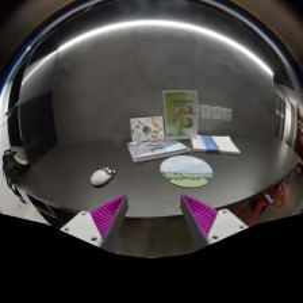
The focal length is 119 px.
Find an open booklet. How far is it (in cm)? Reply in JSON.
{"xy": [153, 141], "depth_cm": 73.3}
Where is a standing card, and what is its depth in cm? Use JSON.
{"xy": [180, 111], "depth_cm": 68.1}
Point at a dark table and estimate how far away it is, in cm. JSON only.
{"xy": [81, 160], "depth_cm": 56.4}
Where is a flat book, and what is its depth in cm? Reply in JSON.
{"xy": [214, 144], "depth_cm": 64.9}
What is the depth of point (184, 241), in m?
0.849
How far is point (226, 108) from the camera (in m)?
0.740
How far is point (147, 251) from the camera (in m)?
0.783
